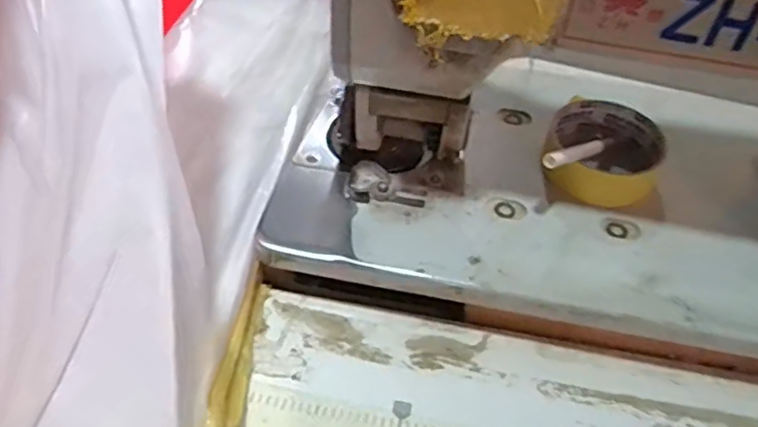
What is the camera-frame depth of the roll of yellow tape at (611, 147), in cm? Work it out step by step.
Edges: (542, 153), (665, 153)
True size across the line of sight ≈ 8.8 cm
Size in the image = 665 - 542 = 123 px
Focal length ≈ 640 px
Distance = focal length · true size / size in the image = 640 · 8.8 / 123 = 45.8 cm
